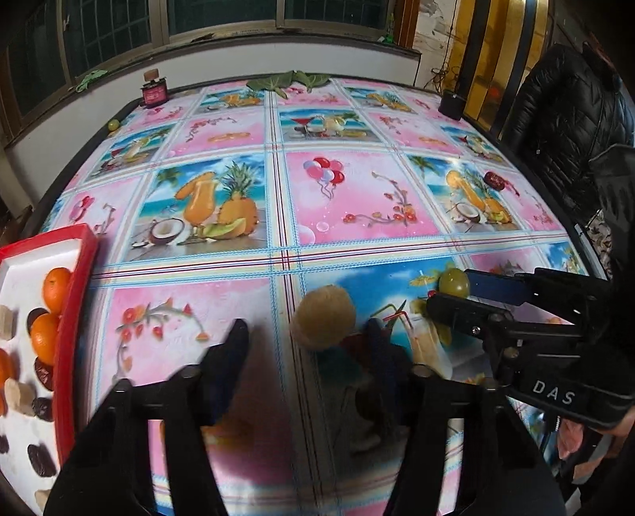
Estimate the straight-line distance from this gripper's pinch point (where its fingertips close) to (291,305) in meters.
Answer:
0.022

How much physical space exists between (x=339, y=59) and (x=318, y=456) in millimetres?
1447

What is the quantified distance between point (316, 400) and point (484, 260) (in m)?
0.185

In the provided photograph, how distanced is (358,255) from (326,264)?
0.025 m

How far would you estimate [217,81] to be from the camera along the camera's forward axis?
461 mm

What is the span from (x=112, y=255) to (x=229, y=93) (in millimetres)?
409

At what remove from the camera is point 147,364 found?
0.118 meters

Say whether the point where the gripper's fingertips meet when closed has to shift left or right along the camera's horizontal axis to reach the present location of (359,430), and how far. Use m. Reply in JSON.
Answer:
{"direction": "right", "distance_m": 0.029}

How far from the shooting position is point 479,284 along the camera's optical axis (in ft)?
0.464

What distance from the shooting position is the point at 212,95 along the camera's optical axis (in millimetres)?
397

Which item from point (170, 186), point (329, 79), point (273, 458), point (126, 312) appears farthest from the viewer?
point (329, 79)

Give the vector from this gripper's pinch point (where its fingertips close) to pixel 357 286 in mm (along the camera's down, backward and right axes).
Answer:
(-17, -28, 35)

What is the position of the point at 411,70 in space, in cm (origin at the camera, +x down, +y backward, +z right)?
(-111.7, -101.2, 62.1)

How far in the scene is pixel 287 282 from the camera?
158mm

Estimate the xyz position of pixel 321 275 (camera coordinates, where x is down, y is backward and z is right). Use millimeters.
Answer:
(10, -162, 11)

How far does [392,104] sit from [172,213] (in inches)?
17.52

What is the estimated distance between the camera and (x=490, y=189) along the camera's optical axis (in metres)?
0.250

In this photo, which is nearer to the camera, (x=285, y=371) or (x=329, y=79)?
(x=285, y=371)

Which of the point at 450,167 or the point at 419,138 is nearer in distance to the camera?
the point at 450,167

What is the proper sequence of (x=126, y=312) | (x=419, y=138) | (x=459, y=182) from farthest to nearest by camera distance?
1. (x=419, y=138)
2. (x=459, y=182)
3. (x=126, y=312)

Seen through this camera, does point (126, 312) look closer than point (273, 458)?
No

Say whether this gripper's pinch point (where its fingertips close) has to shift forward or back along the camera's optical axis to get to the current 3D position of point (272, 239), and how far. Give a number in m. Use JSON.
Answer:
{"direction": "forward", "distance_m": 0.048}

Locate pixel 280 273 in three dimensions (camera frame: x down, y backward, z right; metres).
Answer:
(0.009, -0.161, -0.017)

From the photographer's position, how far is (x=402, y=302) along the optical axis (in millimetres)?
153

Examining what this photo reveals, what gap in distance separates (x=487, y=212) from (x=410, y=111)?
0.290 m

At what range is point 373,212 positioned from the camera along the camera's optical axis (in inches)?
7.89

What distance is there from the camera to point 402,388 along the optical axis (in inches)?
2.72
